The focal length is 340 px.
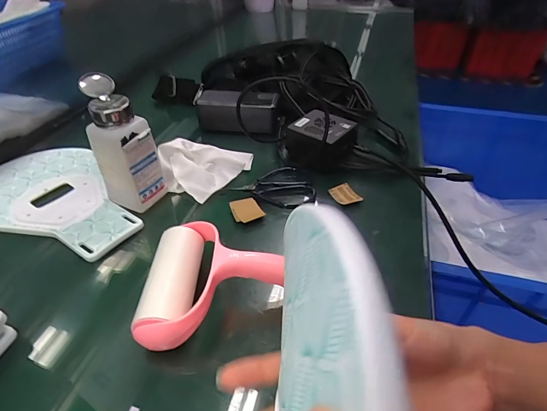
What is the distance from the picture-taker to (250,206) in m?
0.421

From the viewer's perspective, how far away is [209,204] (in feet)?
1.400

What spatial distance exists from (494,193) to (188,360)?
775 mm

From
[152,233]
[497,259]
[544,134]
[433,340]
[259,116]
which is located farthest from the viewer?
[544,134]

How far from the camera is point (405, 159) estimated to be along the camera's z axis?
46.7 cm

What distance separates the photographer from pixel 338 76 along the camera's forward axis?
64.1 cm

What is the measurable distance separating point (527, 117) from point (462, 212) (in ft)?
0.835

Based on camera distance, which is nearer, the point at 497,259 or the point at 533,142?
the point at 497,259

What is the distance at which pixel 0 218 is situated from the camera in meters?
0.404

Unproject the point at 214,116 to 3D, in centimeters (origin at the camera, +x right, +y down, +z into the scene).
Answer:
(-9.5, -14.3, 55.7)

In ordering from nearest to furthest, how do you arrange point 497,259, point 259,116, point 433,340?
1. point 433,340
2. point 259,116
3. point 497,259

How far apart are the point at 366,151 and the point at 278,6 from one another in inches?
37.35

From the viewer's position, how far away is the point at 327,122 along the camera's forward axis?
1.563 feet

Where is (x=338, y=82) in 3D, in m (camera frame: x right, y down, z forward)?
(0.119, -0.222, 0.623)

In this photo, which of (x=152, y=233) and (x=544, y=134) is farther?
(x=544, y=134)

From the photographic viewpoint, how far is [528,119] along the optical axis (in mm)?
713

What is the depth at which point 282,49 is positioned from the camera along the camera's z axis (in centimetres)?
62.6

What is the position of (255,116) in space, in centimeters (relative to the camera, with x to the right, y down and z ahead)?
(-2.8, -13.8, 53.8)

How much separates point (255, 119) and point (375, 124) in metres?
0.191

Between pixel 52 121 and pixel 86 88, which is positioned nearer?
pixel 86 88

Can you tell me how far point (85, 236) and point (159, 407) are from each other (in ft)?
0.698

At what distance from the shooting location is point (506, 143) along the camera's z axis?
0.745 meters

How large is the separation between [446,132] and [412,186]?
1.245ft
